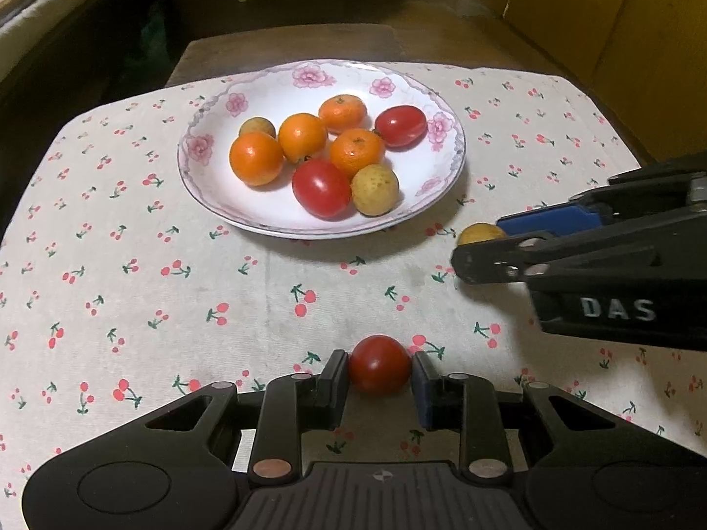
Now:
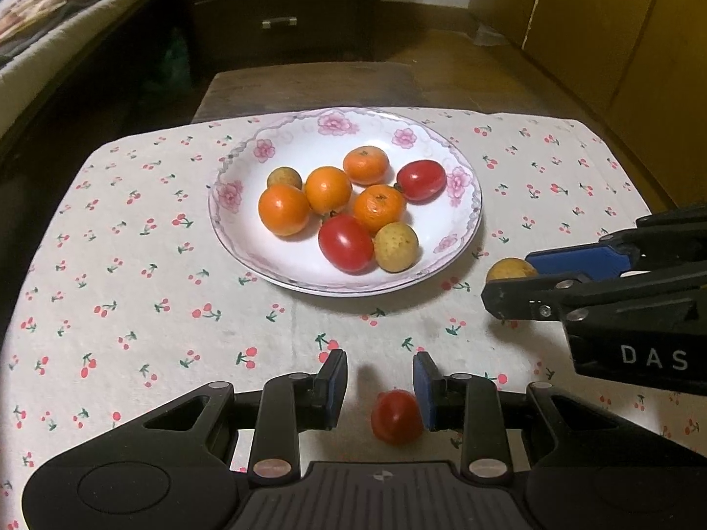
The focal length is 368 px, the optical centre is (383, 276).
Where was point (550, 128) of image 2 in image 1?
[534, 83]
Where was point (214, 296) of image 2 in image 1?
[184, 252]
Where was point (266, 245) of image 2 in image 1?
[238, 195]
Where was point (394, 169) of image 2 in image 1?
[372, 117]
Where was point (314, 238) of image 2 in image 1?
[288, 185]
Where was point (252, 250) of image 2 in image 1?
[224, 200]
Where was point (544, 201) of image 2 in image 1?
[530, 151]
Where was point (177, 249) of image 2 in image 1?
[147, 209]
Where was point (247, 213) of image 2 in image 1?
[218, 165]
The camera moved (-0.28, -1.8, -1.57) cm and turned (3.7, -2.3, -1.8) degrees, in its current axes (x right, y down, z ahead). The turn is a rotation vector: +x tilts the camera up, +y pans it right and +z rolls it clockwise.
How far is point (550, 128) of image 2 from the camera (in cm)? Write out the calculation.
In image 1: (534, 83)
Lens distortion: too large to triangulate
Depth: about 35.8 cm
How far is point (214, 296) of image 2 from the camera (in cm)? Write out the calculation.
In image 1: (184, 252)
Lens distortion: too large to triangulate
Depth: about 22.1 cm
